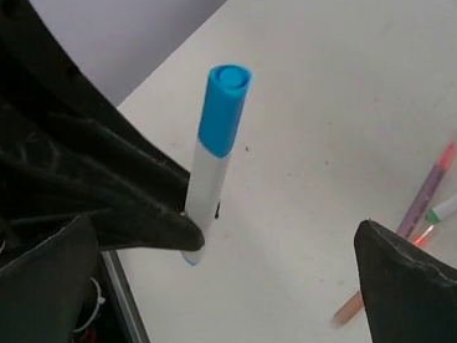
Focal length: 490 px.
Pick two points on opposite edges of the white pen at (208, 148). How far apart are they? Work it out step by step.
Actual size ≈ 1.1 cm
Opposite edges: (196, 145), (230, 154)
Size in pixels = √((230 - 196)² + (154 - 145)²) = 35 px
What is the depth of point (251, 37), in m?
0.649
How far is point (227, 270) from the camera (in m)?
0.505
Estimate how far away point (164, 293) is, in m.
0.538
